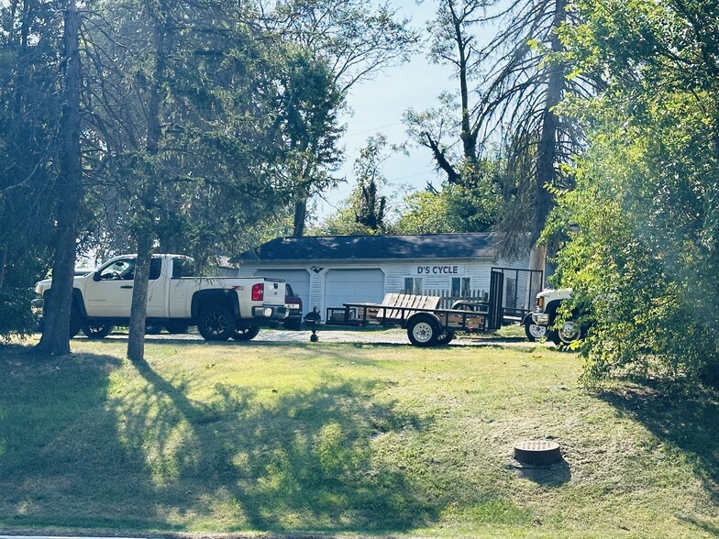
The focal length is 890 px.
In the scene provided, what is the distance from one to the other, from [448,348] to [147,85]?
8.09m

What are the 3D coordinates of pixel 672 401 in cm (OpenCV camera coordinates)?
(435, 184, 1237)

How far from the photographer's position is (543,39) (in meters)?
23.6

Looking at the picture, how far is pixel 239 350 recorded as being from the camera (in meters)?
17.7

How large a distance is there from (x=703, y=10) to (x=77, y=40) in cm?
1074

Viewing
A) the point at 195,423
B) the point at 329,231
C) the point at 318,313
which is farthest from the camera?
the point at 329,231

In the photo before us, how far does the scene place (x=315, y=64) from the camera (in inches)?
727

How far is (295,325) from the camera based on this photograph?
2755 cm

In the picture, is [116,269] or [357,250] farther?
[357,250]

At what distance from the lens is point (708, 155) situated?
10.5 m

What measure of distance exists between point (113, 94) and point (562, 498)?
1122cm

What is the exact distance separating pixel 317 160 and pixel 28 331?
6633 mm

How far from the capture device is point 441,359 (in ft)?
52.8

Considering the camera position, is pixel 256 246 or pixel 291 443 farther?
pixel 256 246

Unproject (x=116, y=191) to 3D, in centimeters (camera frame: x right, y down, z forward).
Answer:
(-434, -140, 1591)

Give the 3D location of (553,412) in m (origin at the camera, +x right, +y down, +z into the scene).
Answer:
(2.66, 1.96, 12.20)

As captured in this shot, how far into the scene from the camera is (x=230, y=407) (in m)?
13.2

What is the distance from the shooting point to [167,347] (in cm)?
1827

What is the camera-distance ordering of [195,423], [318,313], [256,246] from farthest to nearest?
[318,313] > [256,246] > [195,423]

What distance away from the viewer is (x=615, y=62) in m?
10.8

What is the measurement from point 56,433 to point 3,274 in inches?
202

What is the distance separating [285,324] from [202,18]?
13.0 metres

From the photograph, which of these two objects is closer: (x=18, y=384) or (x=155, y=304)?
(x=18, y=384)
